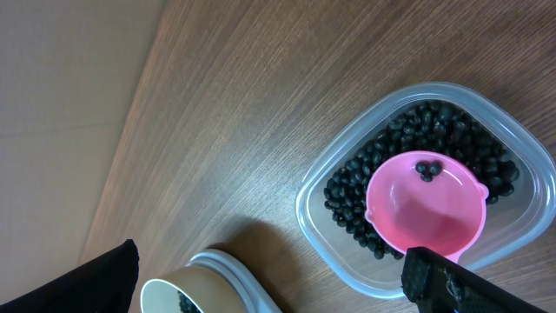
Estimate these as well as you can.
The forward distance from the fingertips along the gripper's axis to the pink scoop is 10 cm.
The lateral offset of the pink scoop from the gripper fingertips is 11 cm right.
